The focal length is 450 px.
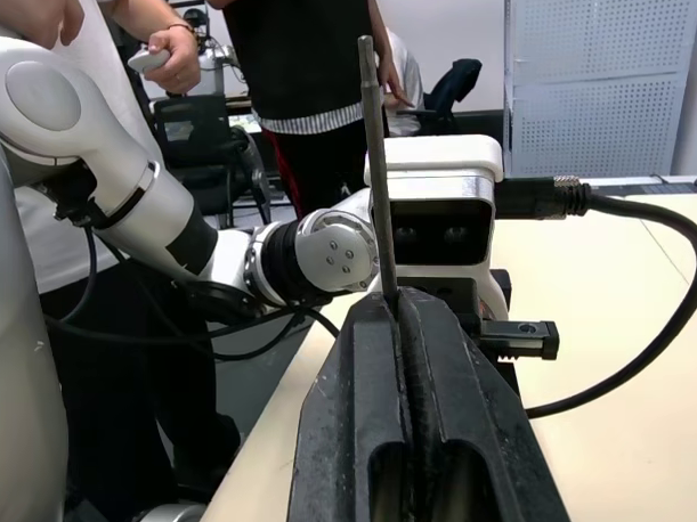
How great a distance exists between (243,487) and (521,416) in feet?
1.00

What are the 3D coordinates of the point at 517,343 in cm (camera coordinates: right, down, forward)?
(6.3, 3.1, 16.7)

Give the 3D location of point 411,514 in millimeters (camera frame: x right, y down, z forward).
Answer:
(9, 36, 62)

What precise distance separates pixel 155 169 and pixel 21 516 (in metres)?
0.23

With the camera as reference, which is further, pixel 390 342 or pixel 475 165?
pixel 475 165

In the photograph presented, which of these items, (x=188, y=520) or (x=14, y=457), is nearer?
(x=14, y=457)

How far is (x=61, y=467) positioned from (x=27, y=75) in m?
0.24

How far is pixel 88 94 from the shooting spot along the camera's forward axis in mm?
261

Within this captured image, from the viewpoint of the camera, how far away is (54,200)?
279 millimetres

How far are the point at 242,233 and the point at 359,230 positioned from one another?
0.12m

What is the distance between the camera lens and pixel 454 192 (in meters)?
0.15

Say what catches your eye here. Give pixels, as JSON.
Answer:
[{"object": "person", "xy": [307, 94]}]

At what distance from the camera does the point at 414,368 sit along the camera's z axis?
0.229 feet

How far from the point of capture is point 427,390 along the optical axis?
0.213ft

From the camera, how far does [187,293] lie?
1.150 ft

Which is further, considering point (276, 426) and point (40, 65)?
point (276, 426)

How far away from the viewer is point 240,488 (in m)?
0.31

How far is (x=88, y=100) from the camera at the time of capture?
0.856ft
